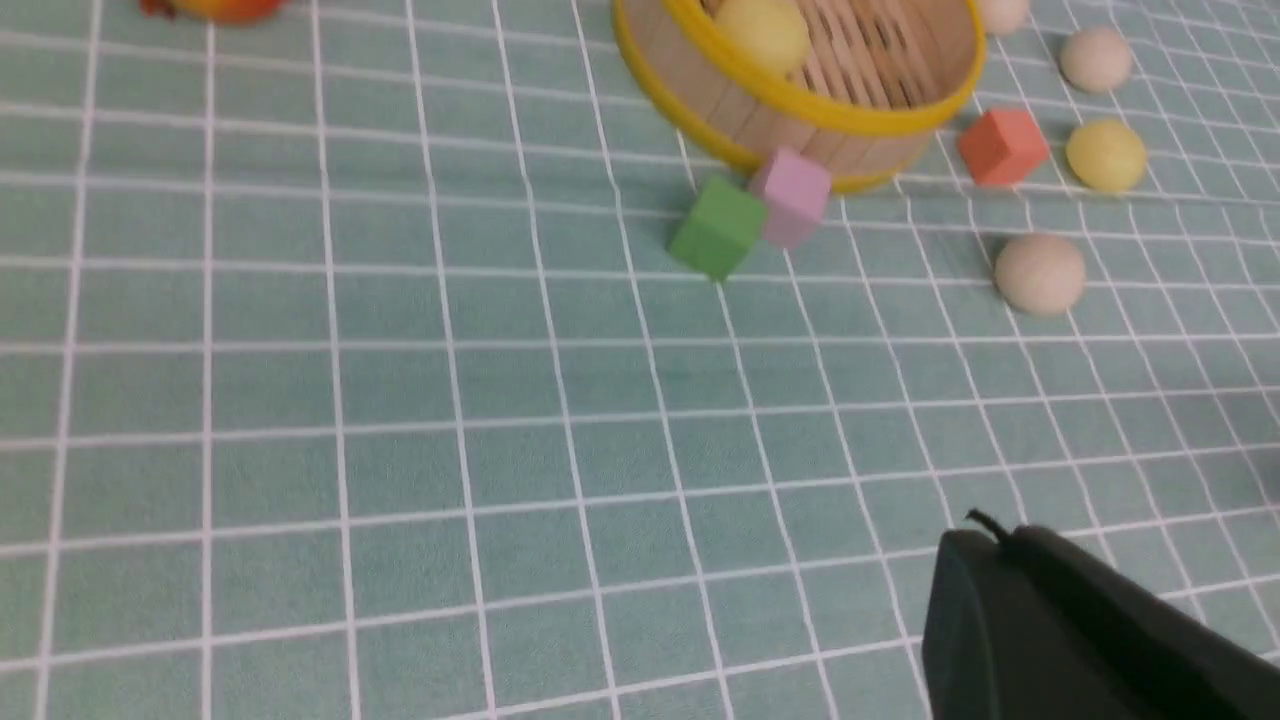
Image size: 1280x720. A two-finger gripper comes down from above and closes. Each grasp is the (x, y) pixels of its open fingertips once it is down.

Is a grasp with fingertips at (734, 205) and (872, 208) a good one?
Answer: No

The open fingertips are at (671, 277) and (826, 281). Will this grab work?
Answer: No

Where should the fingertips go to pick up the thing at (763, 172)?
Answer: [[693, 185], [801, 267]]

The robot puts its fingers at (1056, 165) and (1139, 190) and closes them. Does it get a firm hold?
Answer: Yes

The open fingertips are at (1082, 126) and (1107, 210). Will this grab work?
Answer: Yes

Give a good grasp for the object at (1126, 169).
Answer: [[1057, 121], [1124, 212]]

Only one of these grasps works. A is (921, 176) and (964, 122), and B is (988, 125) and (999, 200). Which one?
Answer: B

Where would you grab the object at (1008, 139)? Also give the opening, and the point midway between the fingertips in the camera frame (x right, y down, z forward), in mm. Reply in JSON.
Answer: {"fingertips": [[959, 123], [988, 190]], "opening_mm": 51, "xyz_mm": [205, -134, 566]}

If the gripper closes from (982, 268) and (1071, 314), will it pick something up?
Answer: Yes

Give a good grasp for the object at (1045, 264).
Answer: [[1001, 231], [1049, 339]]

